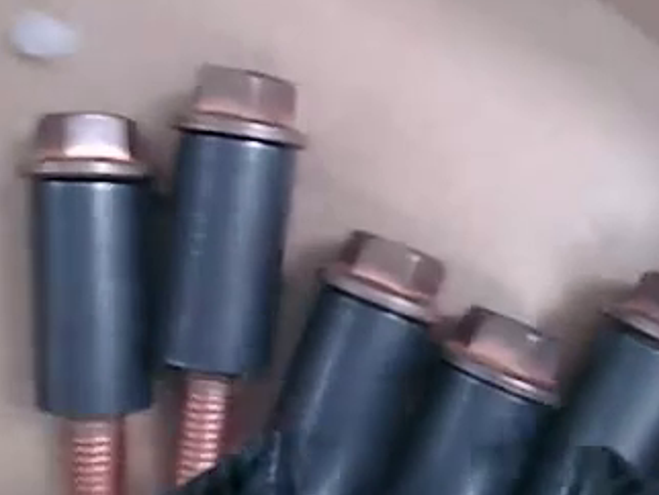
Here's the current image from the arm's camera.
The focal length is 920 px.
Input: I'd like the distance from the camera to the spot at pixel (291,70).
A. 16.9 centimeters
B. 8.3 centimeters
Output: A
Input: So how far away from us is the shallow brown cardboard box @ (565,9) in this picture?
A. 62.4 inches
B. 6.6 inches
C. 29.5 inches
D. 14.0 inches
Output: B
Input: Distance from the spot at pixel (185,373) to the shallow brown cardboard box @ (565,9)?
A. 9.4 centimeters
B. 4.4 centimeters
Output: A
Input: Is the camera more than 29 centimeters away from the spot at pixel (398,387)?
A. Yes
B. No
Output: B
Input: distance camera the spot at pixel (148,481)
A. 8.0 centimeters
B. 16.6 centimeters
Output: B
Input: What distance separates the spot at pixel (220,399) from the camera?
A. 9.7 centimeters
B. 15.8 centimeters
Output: B
